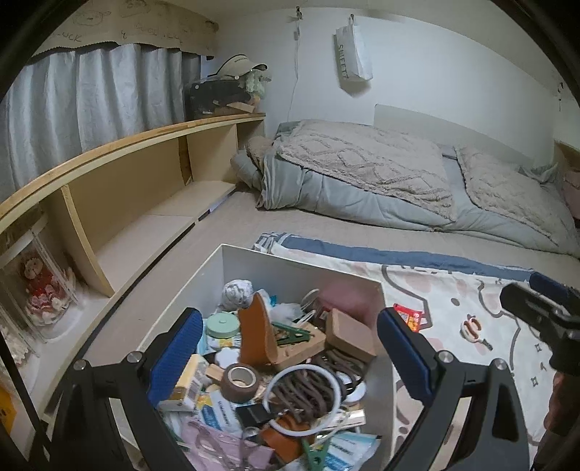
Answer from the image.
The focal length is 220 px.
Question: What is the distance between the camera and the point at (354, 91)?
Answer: 32.7 in.

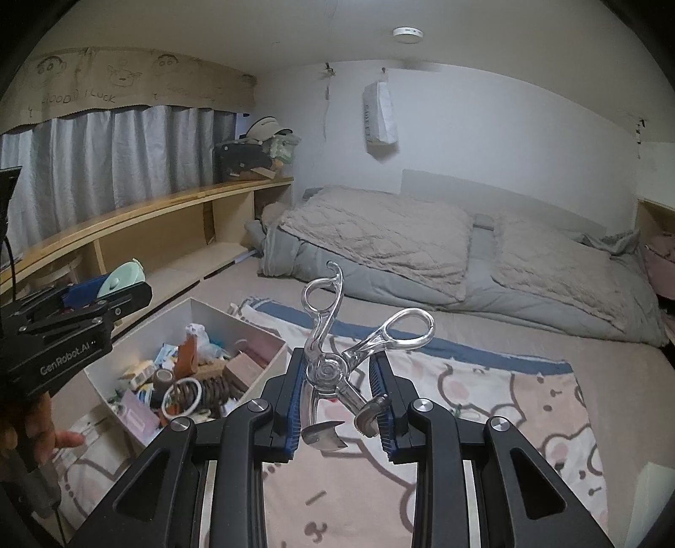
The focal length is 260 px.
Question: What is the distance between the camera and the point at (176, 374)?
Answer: 14.6 in.

